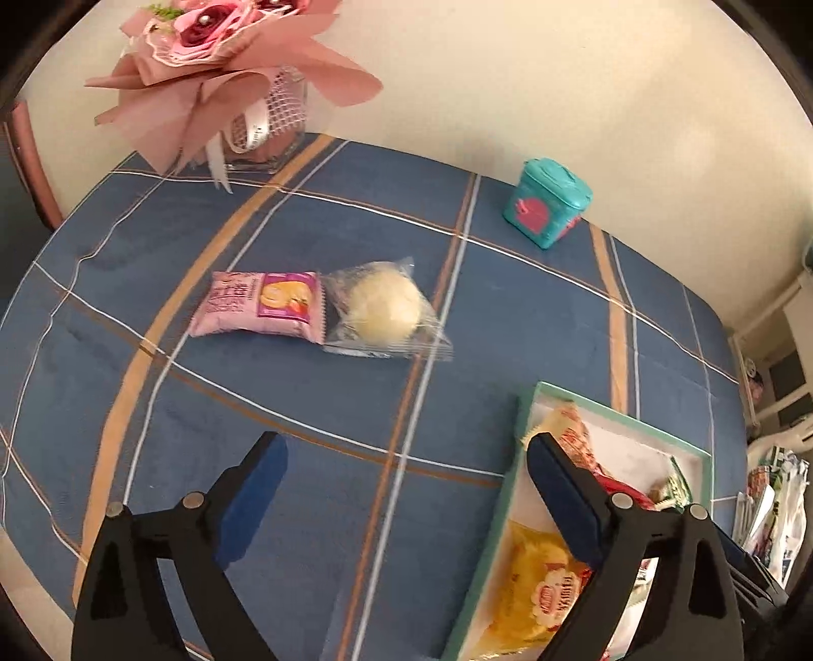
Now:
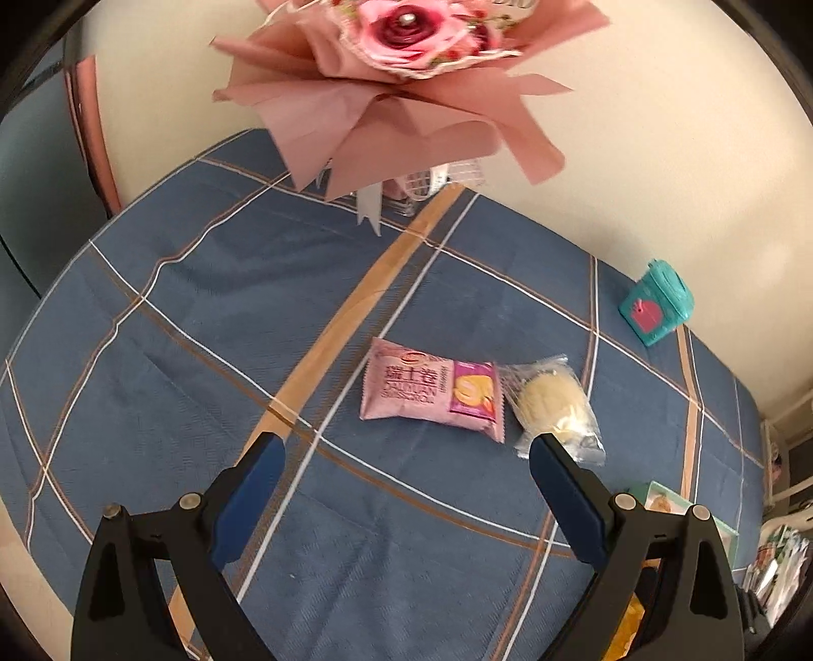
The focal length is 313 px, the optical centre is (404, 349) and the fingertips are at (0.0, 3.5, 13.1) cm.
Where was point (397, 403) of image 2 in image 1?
[214, 316]
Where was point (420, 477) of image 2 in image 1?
[252, 388]
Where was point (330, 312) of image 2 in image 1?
[189, 263]
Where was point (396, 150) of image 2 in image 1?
[215, 119]
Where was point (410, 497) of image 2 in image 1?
[241, 406]
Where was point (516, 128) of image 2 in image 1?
[317, 65]
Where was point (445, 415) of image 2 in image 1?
[256, 321]
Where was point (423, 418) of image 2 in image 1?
[240, 328]
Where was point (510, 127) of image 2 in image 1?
[310, 66]
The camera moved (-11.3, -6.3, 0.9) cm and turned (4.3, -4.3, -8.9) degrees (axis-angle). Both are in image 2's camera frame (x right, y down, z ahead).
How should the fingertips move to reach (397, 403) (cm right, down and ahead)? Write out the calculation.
Same point in image 1: (214, 316)
Lens distortion: too large to triangulate
Estimated depth: about 19.8 cm
Right of the camera = (x - centre x) * depth / focal length = (397 - 404) * 19.8 / 313 = -0.4 cm
Down from the camera = (y - centre y) * depth / focal length = (403 - 349) * 19.8 / 313 = 3.4 cm
Offset = (right, down, depth) - fingertips = (-0.4, 3.4, 19.8) - (0.0, 3.5, 13.1) = (-0.4, -0.1, 6.7) cm
Between the fingers? no
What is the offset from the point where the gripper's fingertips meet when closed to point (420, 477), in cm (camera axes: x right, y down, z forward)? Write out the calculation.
Same point in image 1: (252, 388)
Lens distortion: too large to triangulate
Estimated depth: about 20.4 cm
Right of the camera: about 1.1 cm
Down from the camera: about 8.9 cm
Offset = (right, down, depth) - fingertips = (1.1, 8.9, 20.4) - (0.0, 3.5, 13.1) = (1.1, 5.4, 7.3) cm
Between the fingers? no
